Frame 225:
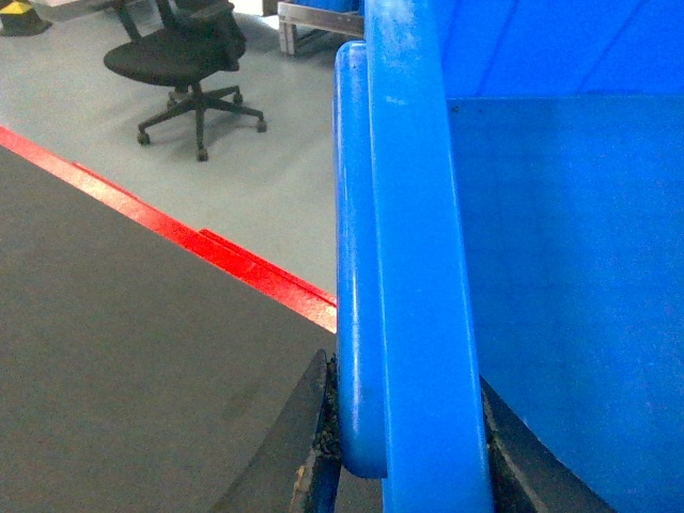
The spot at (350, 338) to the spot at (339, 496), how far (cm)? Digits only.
2.6

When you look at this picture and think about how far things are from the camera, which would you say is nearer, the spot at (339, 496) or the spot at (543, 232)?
spot at (339, 496)

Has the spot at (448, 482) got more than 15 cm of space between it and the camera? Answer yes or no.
no

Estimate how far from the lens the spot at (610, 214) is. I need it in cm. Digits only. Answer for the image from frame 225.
24.9

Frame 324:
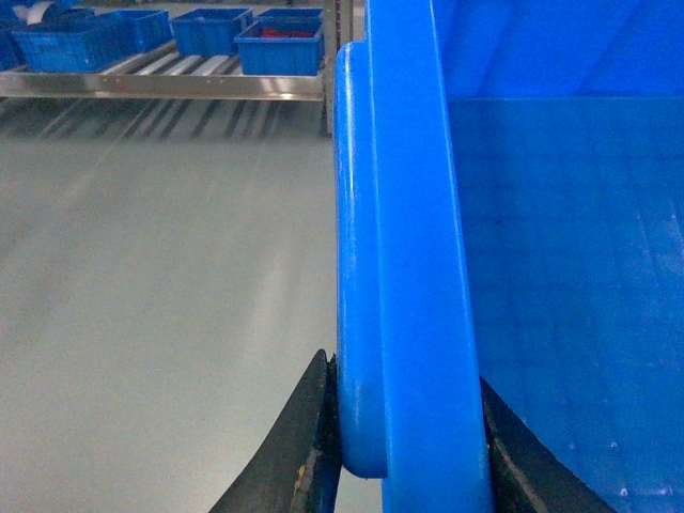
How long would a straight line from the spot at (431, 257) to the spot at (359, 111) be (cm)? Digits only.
3.6

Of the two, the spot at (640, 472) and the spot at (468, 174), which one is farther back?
spot at (468, 174)

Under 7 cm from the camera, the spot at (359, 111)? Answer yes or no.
no

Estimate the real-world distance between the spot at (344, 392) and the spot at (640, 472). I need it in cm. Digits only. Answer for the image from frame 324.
21.2

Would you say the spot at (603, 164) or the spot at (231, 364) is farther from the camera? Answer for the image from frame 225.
spot at (231, 364)

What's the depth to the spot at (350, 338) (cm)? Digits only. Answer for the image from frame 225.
8.0

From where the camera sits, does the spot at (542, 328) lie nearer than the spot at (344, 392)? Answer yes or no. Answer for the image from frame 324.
no

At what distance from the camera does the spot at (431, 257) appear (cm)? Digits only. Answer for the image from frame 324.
7.4

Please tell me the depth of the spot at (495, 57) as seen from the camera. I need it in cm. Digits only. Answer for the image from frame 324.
24.5

